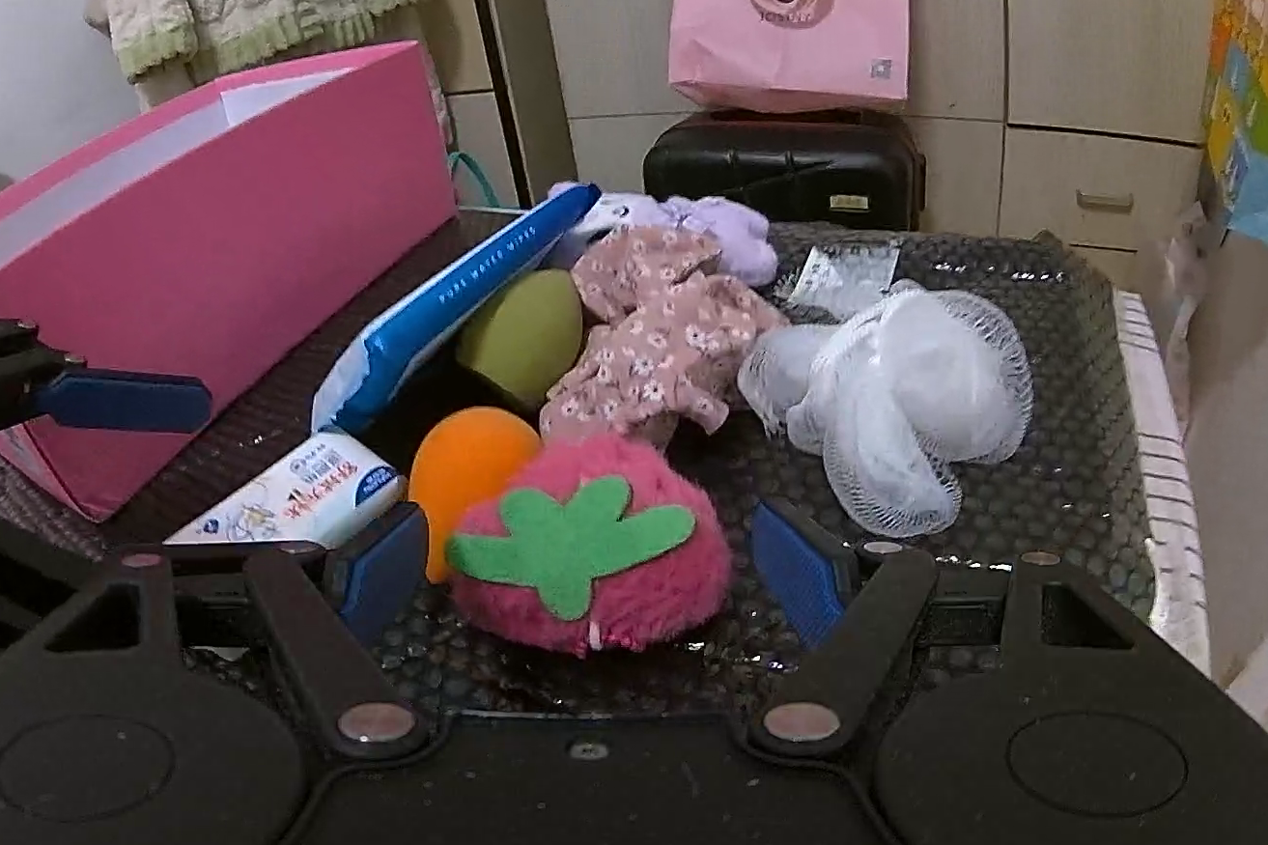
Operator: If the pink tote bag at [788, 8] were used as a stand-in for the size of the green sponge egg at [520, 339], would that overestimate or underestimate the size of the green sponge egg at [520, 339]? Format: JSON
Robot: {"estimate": "overestimate"}
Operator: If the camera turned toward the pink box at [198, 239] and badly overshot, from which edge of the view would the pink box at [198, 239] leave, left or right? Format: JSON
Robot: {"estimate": "right"}
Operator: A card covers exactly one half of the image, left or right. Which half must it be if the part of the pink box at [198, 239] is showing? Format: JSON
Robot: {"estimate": "right"}
